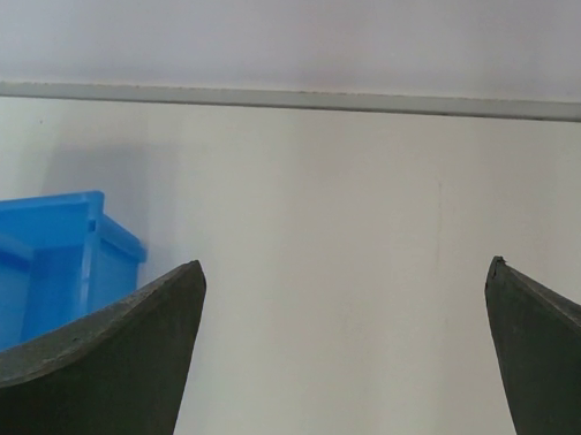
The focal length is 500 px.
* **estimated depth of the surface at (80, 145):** 65.8 cm
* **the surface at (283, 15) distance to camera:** 50.8 cm
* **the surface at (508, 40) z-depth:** 48.8 cm
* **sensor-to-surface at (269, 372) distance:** 52.3 cm
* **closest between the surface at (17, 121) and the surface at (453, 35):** the surface at (453, 35)
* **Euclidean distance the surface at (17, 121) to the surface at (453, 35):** 55.7 cm
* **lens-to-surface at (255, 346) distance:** 53.4 cm
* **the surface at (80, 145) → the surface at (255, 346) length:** 34.4 cm
